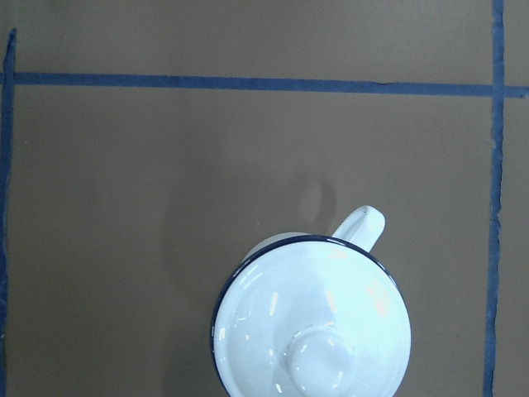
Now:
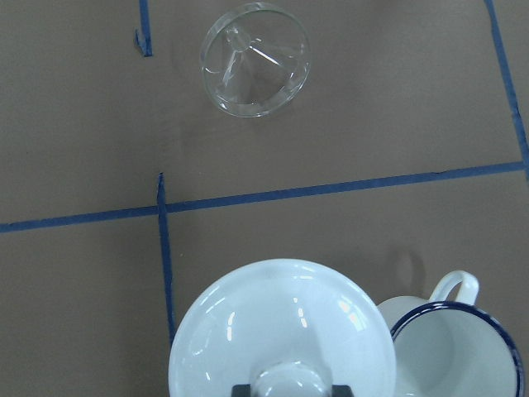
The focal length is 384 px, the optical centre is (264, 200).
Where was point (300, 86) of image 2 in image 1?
out of view
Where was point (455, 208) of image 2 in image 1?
[392, 134]
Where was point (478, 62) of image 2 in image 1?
out of view
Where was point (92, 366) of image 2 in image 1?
out of view
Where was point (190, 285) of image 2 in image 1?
[33, 183]
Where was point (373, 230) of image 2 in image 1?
[282, 146]
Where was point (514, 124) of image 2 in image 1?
[492, 35]
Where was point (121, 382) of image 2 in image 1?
out of view
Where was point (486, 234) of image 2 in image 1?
[426, 172]
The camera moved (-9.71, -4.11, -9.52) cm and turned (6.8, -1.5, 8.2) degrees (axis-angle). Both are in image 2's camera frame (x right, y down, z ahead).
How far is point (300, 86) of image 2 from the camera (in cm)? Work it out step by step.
Match in image 1: out of view, so can't triangulate
Estimated depth ≈ 42.7 cm
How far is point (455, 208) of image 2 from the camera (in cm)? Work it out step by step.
Match in image 1: (392, 134)
Lens distortion: small
With the camera's turn undone = (392, 134) rotated by (-6.8, 1.5, -8.2) degrees = (394, 162)
Shift in x = 394 - 455 = -61 px
Pixels from centre = 394 - 264 = 130 px
Depth = (focal length · move right - pixels from centre · move ahead) / shift = (384 · (-9.71) - 130 · (-9.52)) / (-61) = (-3728.64 - (-1237.6)) / (-61) = -2491.04 / (-61) = 40.8 cm
